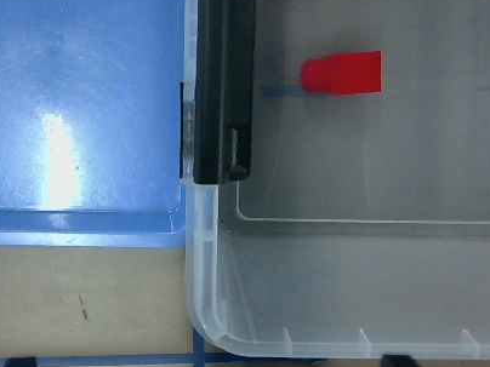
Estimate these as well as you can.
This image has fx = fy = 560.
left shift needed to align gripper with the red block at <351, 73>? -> no
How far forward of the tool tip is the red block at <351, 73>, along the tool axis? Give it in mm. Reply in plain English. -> To be level with the red block at <351, 73>, the gripper must still advance 276mm.
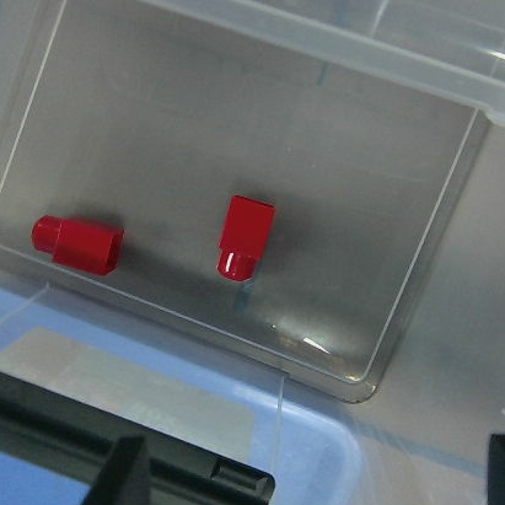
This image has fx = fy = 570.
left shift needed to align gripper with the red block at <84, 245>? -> yes
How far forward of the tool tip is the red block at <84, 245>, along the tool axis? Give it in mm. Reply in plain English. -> To be level with the red block at <84, 245>, the gripper must still advance 232mm.
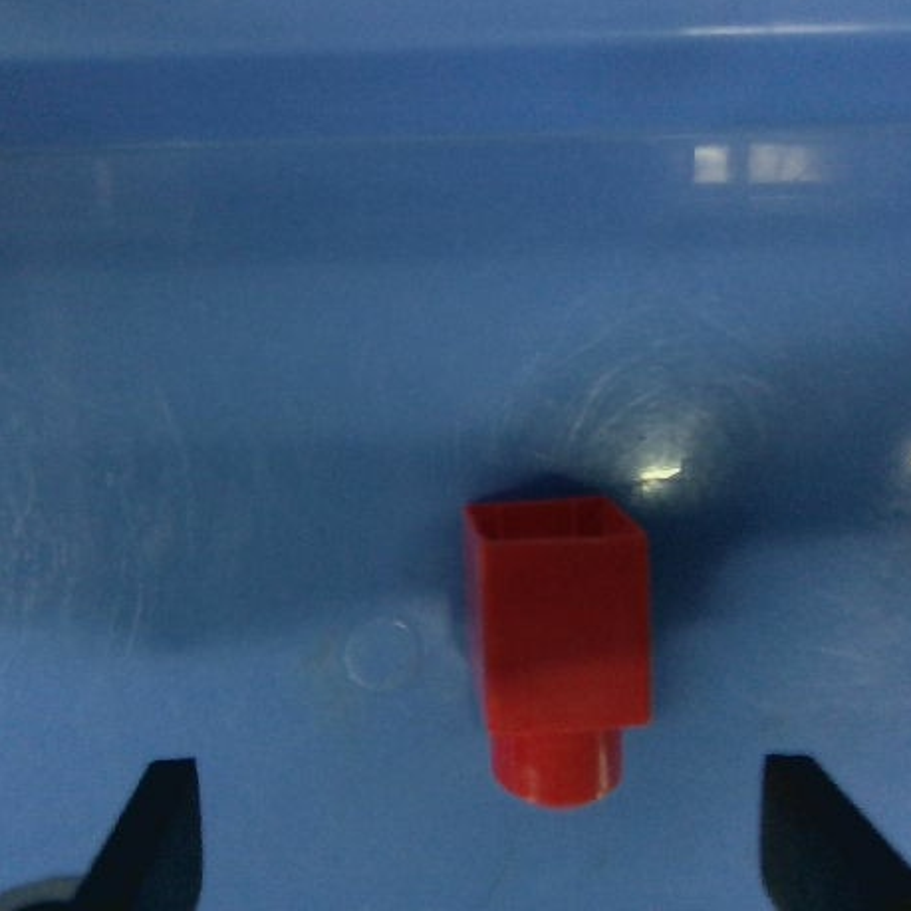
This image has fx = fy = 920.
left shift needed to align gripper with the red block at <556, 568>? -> no
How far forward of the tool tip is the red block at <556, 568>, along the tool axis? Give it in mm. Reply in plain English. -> To be level with the red block at <556, 568>, the gripper must still advance 12mm.
